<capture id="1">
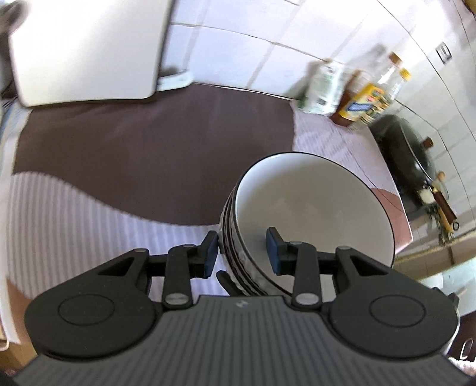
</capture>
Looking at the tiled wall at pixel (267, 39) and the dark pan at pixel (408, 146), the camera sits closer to the tiled wall.
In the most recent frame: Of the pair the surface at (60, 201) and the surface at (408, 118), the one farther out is the surface at (408, 118).
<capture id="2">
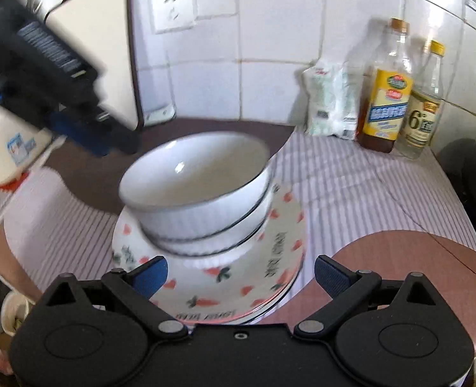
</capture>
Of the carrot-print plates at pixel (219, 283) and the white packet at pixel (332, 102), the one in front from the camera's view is the carrot-print plates.
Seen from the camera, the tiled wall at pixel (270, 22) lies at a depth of 33.2 centimeters.
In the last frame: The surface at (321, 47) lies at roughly 34.7 centimeters from the camera.
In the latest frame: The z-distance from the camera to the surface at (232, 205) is 13.7 centimeters.
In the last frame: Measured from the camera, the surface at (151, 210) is 12.7 centimeters away.
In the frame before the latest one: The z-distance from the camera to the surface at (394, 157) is 57.8 centimeters.
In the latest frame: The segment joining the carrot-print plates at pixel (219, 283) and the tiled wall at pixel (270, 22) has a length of 41.0 centimeters.
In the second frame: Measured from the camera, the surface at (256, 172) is 16.3 centimeters away.
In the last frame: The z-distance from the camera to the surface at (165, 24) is 35.0 centimeters.
